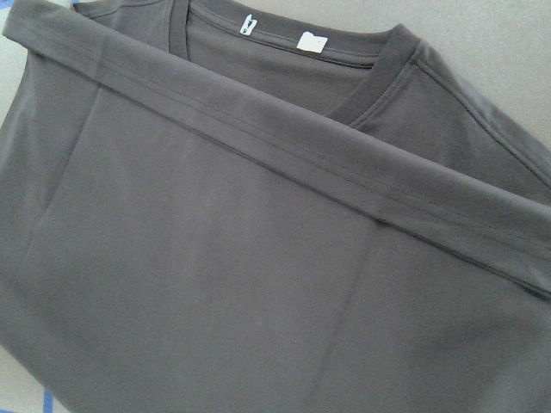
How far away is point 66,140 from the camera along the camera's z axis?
34.5cm

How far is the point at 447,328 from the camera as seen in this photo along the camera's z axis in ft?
0.79

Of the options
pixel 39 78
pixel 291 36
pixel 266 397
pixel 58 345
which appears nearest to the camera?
pixel 266 397

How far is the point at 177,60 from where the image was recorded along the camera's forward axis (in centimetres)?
31.0

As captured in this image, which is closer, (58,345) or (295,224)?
(295,224)

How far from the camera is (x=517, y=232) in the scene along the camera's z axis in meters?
0.23

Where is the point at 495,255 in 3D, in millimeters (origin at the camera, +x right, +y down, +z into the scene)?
(130, 30, 236)

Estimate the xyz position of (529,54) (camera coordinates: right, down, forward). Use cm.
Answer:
(15.2, -9.1, 23.9)

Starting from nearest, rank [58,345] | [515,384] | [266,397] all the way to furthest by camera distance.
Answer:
1. [515,384]
2. [266,397]
3. [58,345]

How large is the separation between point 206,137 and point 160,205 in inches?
2.48

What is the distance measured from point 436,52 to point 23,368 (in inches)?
15.86

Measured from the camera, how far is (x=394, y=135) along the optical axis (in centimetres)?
26.0

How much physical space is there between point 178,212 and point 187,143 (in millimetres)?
54

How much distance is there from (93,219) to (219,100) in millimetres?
142

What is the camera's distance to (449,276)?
0.804 feet

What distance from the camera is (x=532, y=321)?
23.0cm

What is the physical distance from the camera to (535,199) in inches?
9.31

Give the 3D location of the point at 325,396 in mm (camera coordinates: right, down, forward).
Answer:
(31, 122, 253)

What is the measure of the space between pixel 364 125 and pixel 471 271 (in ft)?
0.37

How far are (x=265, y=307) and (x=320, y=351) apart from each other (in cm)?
4.6

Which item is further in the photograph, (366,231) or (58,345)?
(58,345)

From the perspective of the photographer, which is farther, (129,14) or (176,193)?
(129,14)

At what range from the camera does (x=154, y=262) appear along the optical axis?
30.0cm
